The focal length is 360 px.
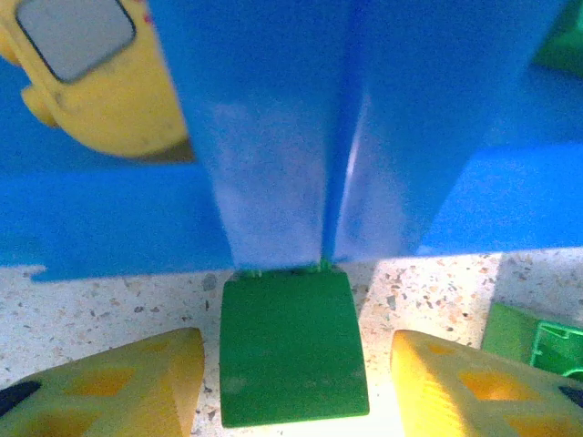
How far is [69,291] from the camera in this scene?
10.4 centimetres

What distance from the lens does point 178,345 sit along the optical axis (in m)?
0.078

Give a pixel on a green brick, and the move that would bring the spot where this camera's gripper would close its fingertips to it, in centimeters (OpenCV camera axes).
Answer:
(293, 350), offset (-0.1, -0.5, -1.5)

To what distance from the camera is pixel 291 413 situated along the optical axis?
0.075 m

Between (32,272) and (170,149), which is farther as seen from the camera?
(32,272)

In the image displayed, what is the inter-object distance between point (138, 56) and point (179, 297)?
6.6 centimetres

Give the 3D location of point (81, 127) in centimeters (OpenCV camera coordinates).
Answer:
(-4.1, -1.8, 6.9)

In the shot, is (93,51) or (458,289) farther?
(458,289)

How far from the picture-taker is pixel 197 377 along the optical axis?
0.088 meters

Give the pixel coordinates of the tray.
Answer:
[273,164]

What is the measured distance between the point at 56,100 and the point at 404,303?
3.96 inches

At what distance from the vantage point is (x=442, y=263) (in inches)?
4.17

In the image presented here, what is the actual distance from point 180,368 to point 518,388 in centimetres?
6.7

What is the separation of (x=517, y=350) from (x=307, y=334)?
0.055m

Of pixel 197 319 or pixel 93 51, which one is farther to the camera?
pixel 197 319

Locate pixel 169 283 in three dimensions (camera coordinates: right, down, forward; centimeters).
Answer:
(-3.6, 1.9, 10.5)

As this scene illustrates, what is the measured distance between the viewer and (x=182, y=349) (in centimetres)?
7.8

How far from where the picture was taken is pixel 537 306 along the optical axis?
0.349 ft

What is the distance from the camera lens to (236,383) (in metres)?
0.076
